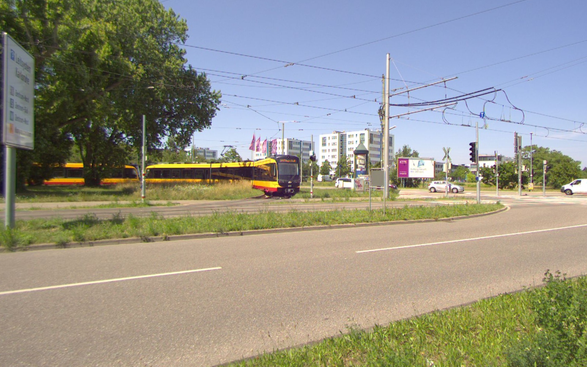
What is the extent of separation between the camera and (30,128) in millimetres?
10119

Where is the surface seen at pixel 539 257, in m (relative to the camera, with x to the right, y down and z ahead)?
(4.75, 1.37, 6.73)

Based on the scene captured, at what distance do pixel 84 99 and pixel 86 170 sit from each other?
1186 centimetres

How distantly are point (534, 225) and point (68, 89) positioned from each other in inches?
1032

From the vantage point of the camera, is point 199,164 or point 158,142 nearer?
point 158,142

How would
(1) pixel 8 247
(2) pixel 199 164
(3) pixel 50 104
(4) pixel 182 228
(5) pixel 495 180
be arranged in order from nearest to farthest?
(1) pixel 8 247, (4) pixel 182 228, (3) pixel 50 104, (2) pixel 199 164, (5) pixel 495 180

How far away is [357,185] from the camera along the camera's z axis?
32209mm

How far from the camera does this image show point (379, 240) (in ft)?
28.4

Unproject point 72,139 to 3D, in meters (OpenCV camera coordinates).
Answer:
(-24.47, -4.68, 41.20)

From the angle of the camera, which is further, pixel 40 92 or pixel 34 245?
pixel 40 92

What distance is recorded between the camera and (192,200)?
2062 centimetres

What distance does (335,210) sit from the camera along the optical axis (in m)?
13.1

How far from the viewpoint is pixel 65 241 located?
8379 millimetres

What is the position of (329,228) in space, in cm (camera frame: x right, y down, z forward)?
(109, 131, 1078)

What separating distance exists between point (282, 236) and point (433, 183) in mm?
40472

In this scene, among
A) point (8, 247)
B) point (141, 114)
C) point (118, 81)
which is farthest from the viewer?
point (141, 114)

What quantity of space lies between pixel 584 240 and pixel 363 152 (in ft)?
98.9

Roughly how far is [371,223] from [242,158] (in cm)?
3440

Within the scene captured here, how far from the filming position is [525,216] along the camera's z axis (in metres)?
13.9

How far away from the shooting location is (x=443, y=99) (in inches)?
826

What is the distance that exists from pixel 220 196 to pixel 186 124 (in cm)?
1552

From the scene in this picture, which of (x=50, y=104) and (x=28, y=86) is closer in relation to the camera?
(x=28, y=86)

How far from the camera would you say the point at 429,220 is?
12811 mm
